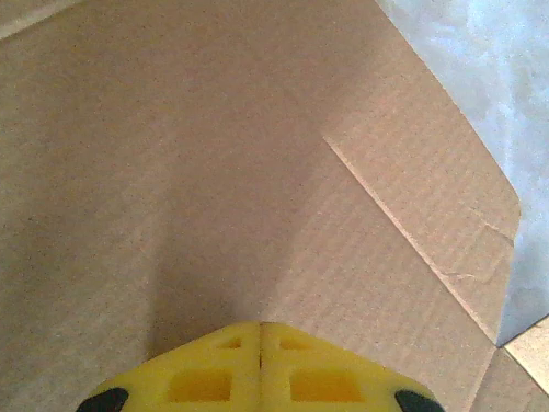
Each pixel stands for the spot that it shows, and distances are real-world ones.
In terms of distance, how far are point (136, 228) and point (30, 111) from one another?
3.4cm

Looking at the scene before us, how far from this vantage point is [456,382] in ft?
0.428

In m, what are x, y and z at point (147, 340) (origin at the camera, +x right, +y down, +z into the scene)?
(-0.027, 0.028, 0.091)

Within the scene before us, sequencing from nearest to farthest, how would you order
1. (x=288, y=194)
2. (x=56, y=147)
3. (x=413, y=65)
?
(x=56, y=147) < (x=288, y=194) < (x=413, y=65)

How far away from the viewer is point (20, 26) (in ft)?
0.303

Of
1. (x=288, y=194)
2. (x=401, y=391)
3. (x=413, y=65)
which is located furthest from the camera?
(x=413, y=65)

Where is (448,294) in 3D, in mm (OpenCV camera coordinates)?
(54, 27, 137)

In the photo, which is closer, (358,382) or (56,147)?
(358,382)

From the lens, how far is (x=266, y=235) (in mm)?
111

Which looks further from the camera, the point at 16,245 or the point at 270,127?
the point at 270,127

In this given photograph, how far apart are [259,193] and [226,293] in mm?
27

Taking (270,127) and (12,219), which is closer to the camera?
(12,219)

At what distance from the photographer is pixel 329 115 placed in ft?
0.427

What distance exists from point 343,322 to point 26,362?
0.244 ft

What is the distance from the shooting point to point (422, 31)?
0.533 feet

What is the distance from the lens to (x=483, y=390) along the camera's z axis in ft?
0.443

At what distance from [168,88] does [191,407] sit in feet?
0.248

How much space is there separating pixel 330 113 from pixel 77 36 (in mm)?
72

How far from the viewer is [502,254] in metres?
0.154

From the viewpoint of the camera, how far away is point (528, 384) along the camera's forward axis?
14.5 cm

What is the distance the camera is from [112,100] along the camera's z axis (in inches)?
3.89

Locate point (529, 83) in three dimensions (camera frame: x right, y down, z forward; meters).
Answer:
(0.112, -0.054, 0.190)
